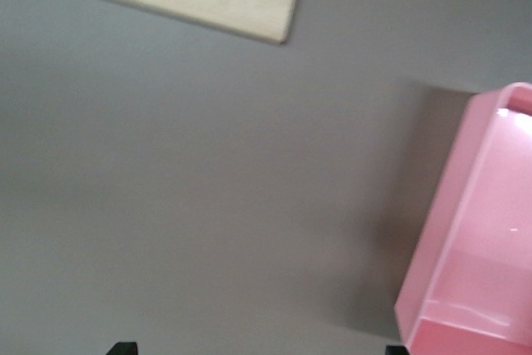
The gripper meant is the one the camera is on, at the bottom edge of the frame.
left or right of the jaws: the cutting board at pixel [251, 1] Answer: Left, judging by the image.
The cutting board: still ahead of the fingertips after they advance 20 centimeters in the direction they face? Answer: Yes.
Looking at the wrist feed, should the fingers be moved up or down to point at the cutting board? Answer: Up from the camera's view.
